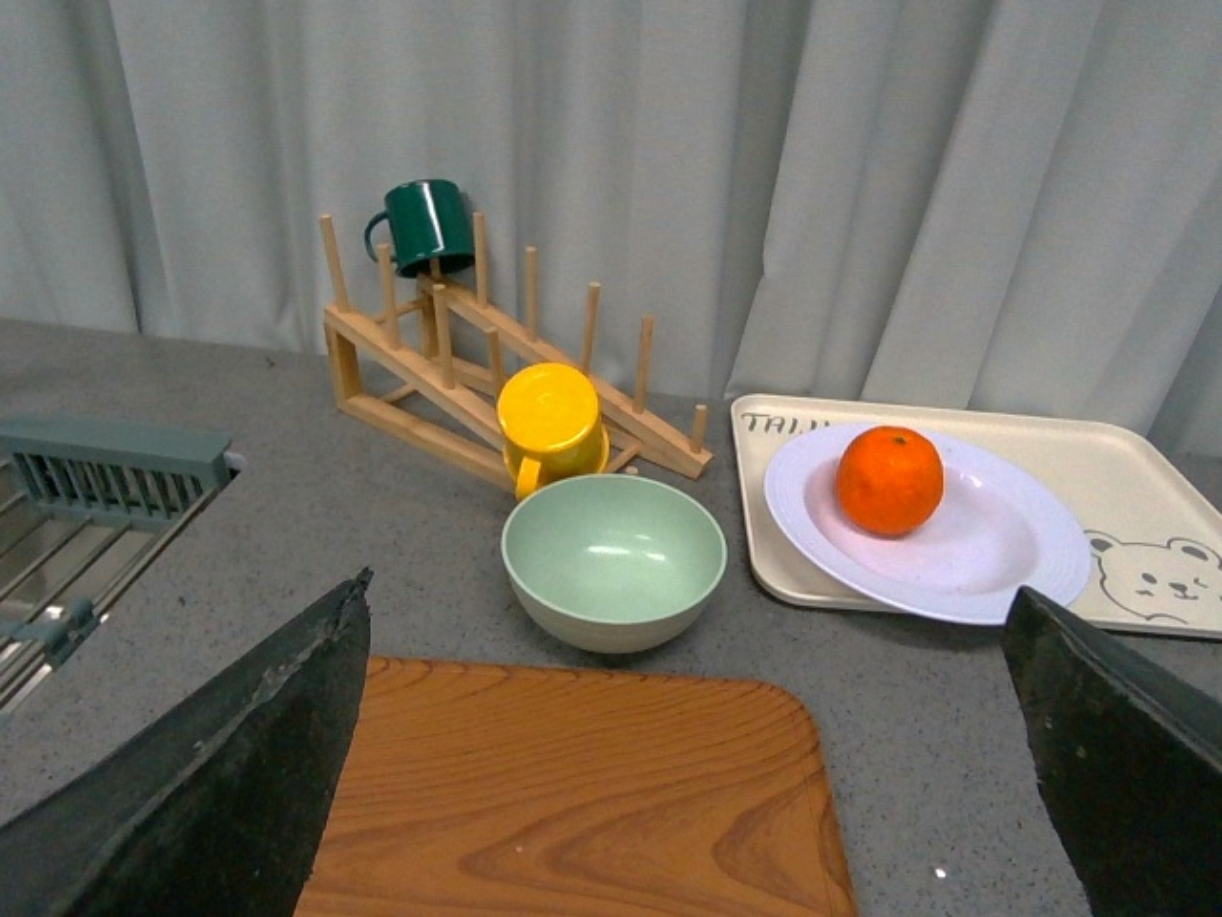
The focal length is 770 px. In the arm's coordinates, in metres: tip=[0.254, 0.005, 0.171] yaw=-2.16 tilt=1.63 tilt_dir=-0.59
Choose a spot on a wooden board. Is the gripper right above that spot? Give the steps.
Wooden board: pixel (503, 791)
Going straight down, the gripper lands: below the image
Offset right in the image ≈ -0.055 m
Offset up in the image ≈ 0.180 m
Image right, in the arm's axes = (cos(yaw), sin(yaw)) = (cos(-2.16), sin(-2.16)) = (-0.556, -0.831)
Image up, in the arm's axes = (-sin(yaw), cos(yaw)) = (0.831, -0.556)
Move = offset right × image right + offset up × image up = -0.055 × (-0.556, -0.831) + 0.180 × (0.831, -0.556) = (0.180, -0.054) m
Goal = tip + move = (0.254, 0.005) + (0.180, -0.054) = (0.434, -0.049) m
Length of the move = √(0.180² + (-0.054)²) = 0.188 m
Lined up (within 0.02 m)? 0.188 ≥ 0.02, so no
